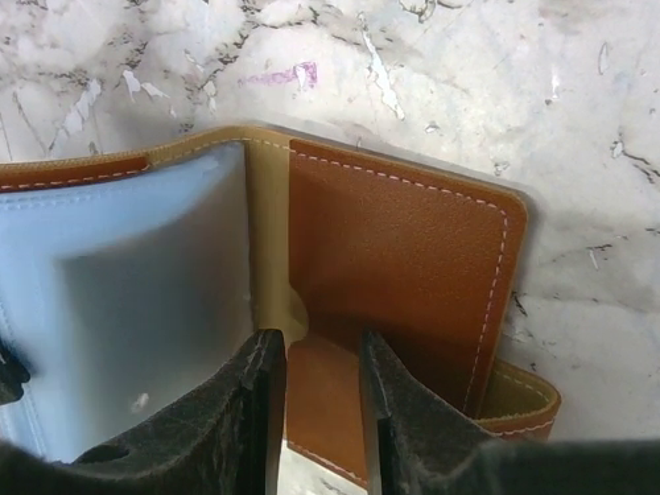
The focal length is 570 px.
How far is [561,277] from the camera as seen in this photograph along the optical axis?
0.117 metres

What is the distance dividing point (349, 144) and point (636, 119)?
62mm

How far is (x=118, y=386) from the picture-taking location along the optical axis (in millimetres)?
141

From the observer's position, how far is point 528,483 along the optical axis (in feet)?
0.103

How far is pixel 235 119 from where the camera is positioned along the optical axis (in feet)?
0.517

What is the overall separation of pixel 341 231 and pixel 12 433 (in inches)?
3.82

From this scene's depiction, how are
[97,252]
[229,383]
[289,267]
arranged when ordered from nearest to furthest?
[229,383], [97,252], [289,267]

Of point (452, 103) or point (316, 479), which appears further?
point (316, 479)

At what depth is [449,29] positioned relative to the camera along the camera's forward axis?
0.372 ft

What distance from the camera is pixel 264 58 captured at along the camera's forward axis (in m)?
0.144

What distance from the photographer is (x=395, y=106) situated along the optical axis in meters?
0.126

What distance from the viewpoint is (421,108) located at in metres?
0.123

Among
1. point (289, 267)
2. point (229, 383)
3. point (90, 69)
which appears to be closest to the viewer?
point (229, 383)

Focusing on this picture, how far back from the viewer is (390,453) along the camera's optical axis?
0.070 m

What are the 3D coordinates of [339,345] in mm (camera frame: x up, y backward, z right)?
(-26, -153, 3)

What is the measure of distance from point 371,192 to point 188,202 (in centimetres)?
4.2

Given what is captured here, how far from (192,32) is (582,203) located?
0.109 m

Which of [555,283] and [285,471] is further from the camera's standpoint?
[285,471]

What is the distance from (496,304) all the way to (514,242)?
0.015m

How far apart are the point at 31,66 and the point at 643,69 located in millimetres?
201

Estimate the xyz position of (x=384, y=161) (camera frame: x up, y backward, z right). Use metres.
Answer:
(0.019, -0.128, 0.012)

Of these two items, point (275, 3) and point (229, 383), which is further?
point (275, 3)

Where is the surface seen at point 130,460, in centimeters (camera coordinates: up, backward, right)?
(-2.5, -6.7, -2.4)
